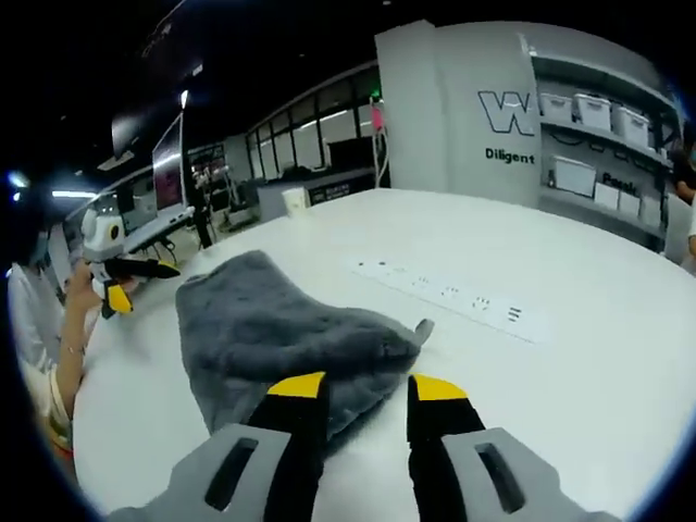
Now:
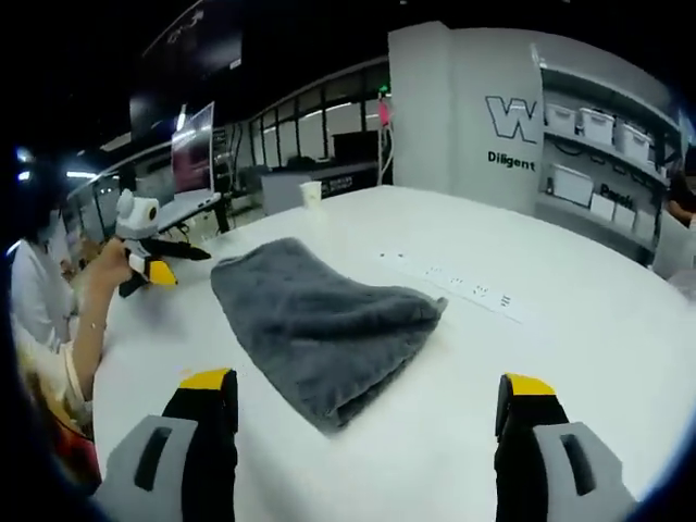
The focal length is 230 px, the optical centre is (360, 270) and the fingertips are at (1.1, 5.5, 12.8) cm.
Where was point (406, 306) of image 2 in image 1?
[363, 339]
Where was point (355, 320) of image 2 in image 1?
[293, 358]
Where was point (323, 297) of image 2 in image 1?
[269, 323]
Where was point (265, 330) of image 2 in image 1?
[202, 364]
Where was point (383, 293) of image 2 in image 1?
[340, 318]
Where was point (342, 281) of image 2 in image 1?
[299, 301]
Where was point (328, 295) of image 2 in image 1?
[274, 321]
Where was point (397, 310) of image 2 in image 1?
[350, 345]
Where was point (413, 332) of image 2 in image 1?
[379, 374]
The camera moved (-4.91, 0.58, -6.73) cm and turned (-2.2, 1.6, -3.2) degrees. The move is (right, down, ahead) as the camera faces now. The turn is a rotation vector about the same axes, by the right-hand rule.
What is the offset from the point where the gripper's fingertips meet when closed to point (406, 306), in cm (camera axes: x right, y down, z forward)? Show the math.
Same point in image 1: (363, 339)
Lens distortion: small
With the camera's turn undone = (363, 339) rotated by (2.2, -1.6, 3.2) degrees = (353, 329)
Shift in x = 353 - 406 = -53 px
Pixels from centre = 353 - 360 = -7 px
Depth = (focal length * move right - pixels from centre * move ahead) / shift = (230 * (-4.91) - (-7) * (-6.73)) / (-53) = (-1129.3 - 47.11) / (-53) = -1176.41 / (-53) = 22.2 cm
Right of the camera = (x - centre x) * depth / focal length = (406 - 360) * 22.2 / 230 = 4.4 cm
Down from the camera = (y - centre y) * depth / focal length = (306 - 270) * 22.2 / 230 = 3.5 cm
Offset = (right, down, depth) - fingertips = (4.4, 3.5, 22.2) - (1.1, 5.5, 12.8) = (3.3, -2.0, 9.4) cm
Would closing now pinch that exact spot? no
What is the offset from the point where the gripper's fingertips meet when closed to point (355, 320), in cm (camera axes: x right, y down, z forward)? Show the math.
Same point in image 1: (293, 358)
Lens distortion: small
With the camera's turn undone = (293, 358) rotated by (2.2, -1.6, 3.2) degrees = (282, 345)
Shift in x = 282 - 355 = -73 px
Pixels from centre = 282 - 360 = -78 px
Depth = (focal length * move right - pixels from centre * move ahead) / shift = (230 * (-4.91) - (-78) * (-6.73)) / (-73) = (-1129.3 - 524.94) / (-73) = -1654.24 / (-73) = 22.7 cm
Right of the camera = (x - centre x) * depth / focal length = (355 - 360) * 22.7 / 230 = -0.5 cm
Down from the camera = (y - centre y) * depth / focal length = (320 - 270) * 22.7 / 230 = 4.9 cm
Offset = (right, down, depth) - fingertips = (-0.5, 4.9, 22.7) - (1.1, 5.5, 12.8) = (-1.6, -0.6, 9.9) cm
Would closing now pinch that exact spot? no
